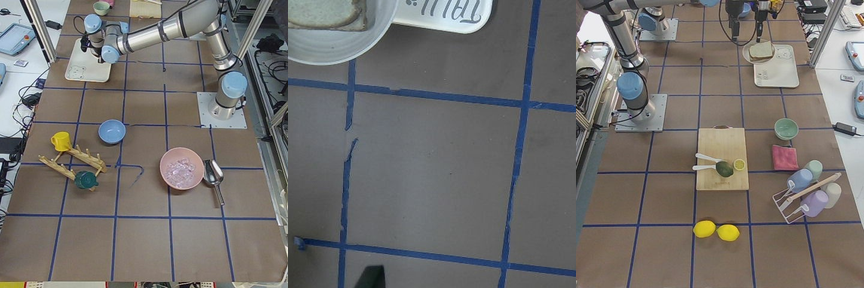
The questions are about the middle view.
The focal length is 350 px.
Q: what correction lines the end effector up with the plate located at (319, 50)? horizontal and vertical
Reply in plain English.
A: Needs 18.6 cm to the left and 14.6 cm up to point at the plate located at (319, 50).
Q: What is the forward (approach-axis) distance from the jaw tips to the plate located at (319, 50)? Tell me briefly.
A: 27.3 cm along the approach axis.
